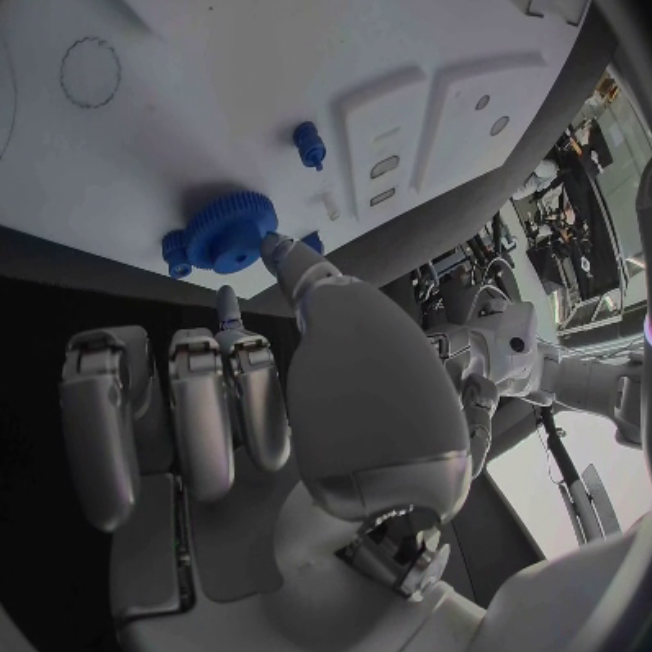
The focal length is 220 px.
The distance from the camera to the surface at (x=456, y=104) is 10.1 cm.
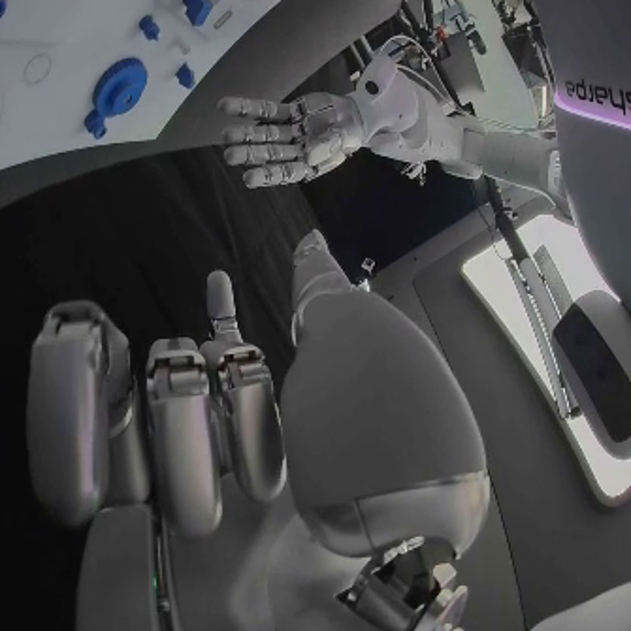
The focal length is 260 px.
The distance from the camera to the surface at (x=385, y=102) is 30.6 cm.
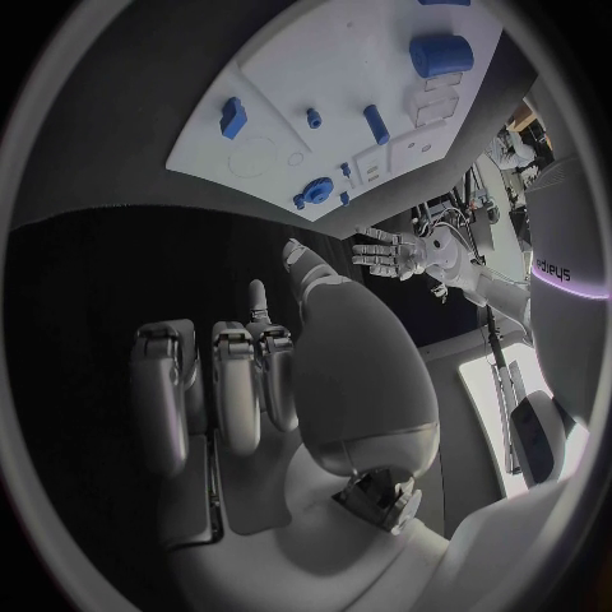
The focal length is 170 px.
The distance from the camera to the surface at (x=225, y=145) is 13.9 cm.
